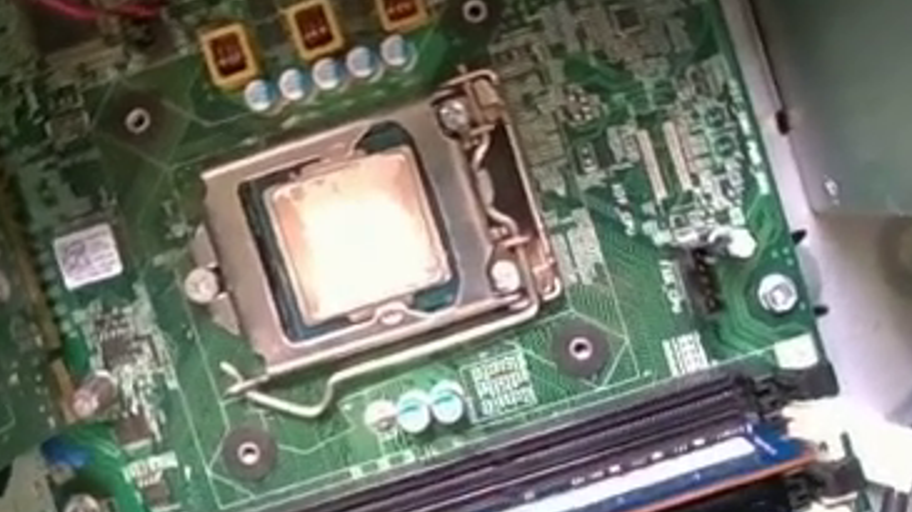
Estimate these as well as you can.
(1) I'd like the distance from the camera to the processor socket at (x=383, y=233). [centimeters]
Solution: approx. 20.6 cm
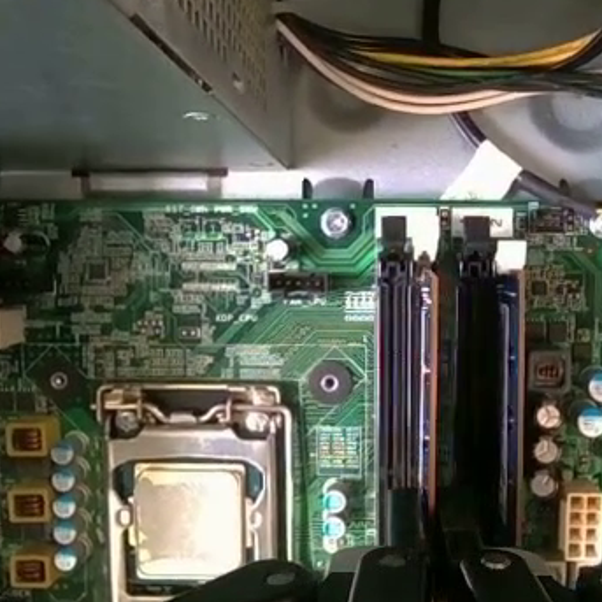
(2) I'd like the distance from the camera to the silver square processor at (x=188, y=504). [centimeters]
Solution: approx. 18.8 cm
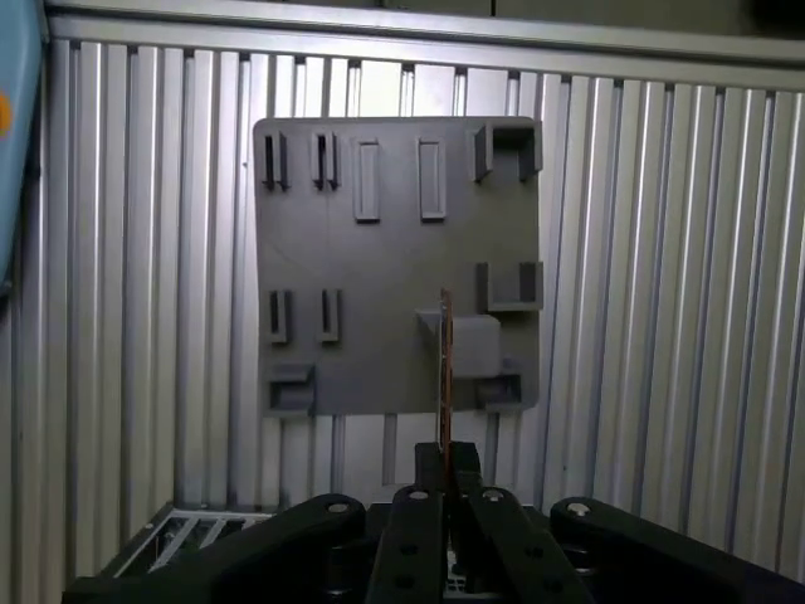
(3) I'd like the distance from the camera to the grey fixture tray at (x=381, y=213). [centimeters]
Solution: approx. 36.0 cm
